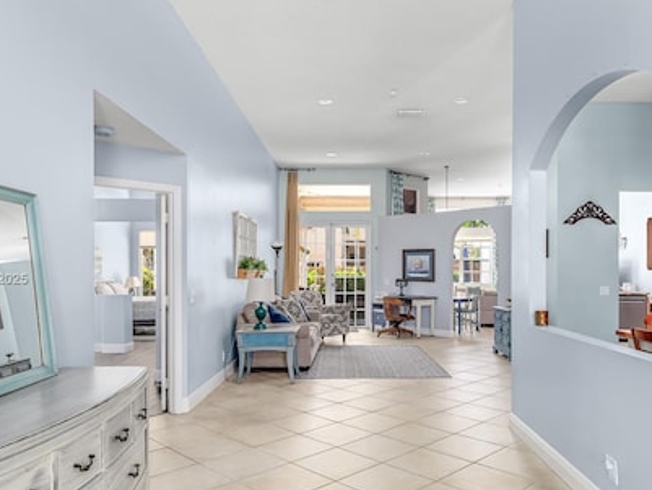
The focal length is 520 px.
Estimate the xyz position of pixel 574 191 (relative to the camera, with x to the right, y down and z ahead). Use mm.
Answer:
(2731, -580, 5676)

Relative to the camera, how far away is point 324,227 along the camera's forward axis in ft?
37.2

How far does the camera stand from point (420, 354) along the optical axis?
8066 millimetres

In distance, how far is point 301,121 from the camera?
296 inches

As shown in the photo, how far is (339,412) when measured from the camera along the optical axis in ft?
15.6

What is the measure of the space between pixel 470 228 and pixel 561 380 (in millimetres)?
11296

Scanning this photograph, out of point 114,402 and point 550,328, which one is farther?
point 550,328

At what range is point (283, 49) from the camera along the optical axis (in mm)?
5097

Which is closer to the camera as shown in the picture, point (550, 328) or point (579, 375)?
point (579, 375)

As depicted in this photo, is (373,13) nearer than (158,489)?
No

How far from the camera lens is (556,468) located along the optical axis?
3.19 meters

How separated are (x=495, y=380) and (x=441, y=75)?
11.6 ft

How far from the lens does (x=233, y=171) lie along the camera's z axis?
22.0 ft

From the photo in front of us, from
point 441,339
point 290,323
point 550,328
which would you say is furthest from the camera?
point 441,339

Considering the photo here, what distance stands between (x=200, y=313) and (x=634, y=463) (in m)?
3.99

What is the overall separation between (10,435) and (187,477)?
2006 mm

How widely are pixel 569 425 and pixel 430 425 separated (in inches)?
57.4

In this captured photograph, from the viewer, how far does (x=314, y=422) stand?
445cm

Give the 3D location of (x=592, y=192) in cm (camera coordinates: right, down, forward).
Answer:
(294, -56, 569)

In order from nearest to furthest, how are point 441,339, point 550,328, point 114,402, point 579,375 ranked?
1. point 114,402
2. point 579,375
3. point 550,328
4. point 441,339

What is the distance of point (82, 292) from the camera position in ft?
9.15

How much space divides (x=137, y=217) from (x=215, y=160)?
3.99 m

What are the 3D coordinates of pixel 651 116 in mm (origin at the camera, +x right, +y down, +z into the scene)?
(3604, -1412, 5765)
